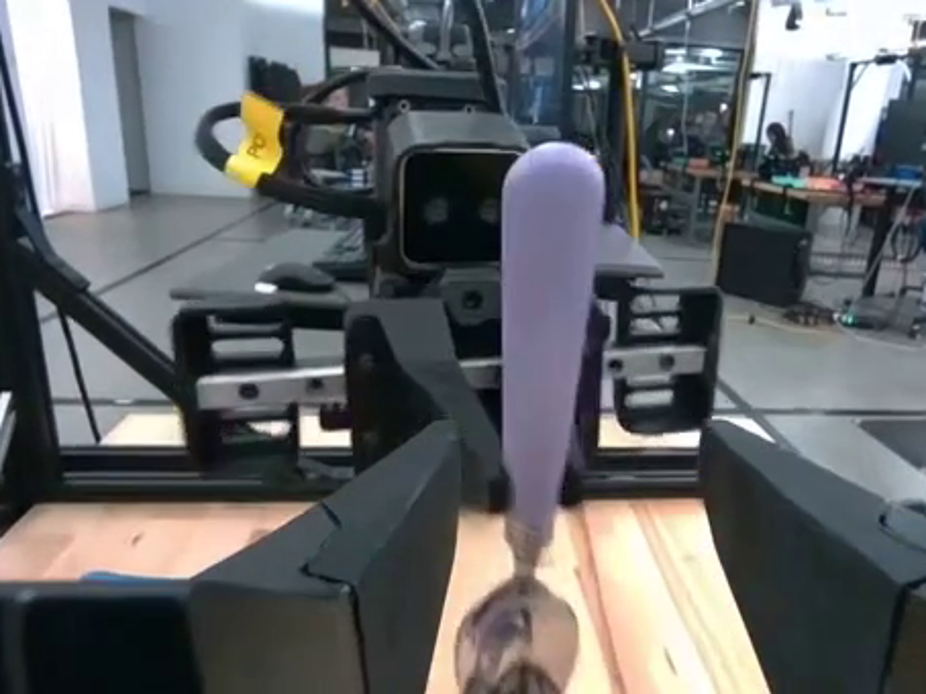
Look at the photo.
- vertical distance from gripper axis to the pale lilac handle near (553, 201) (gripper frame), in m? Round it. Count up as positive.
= 0.04
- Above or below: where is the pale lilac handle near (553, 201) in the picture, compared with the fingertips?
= above
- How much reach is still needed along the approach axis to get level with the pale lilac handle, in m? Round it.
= 0.02
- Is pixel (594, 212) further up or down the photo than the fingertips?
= up
